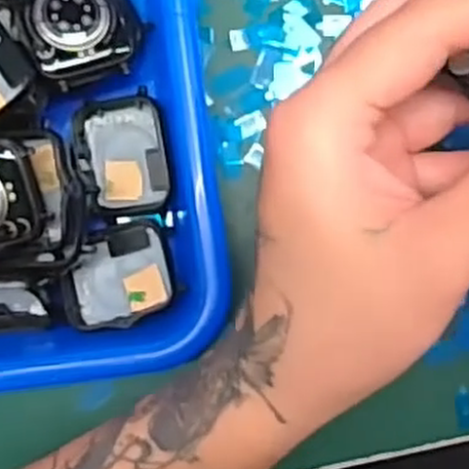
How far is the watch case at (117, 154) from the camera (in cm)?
29.0
